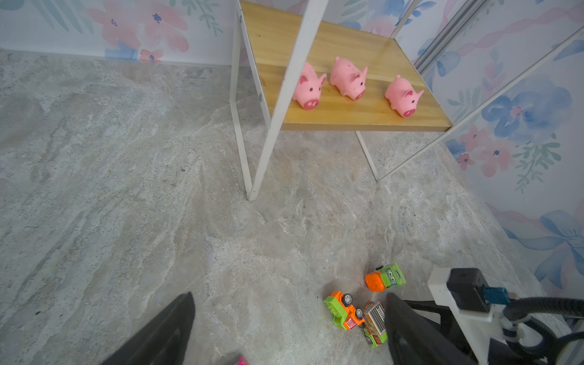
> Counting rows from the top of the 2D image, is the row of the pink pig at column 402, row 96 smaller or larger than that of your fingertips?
smaller
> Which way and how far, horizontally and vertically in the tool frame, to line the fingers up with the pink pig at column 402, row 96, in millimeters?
147 mm right, 67 mm up
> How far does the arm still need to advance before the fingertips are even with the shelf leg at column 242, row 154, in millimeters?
approx. 284 mm
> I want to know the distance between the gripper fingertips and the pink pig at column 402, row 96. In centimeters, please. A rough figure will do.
approx. 27 cm
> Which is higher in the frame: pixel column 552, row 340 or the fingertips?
the fingertips
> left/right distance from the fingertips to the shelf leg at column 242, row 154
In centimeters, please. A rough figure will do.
8 cm left
